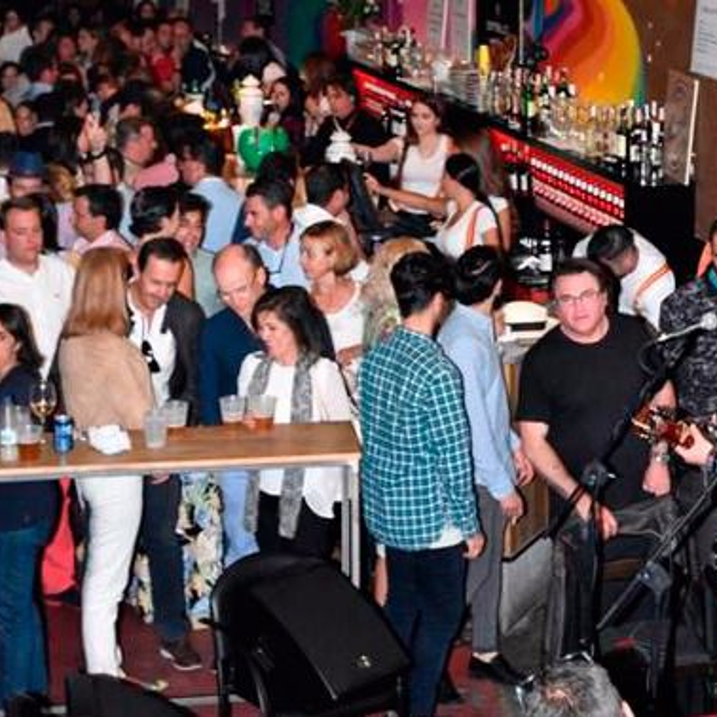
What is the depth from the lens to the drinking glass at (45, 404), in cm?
558.2
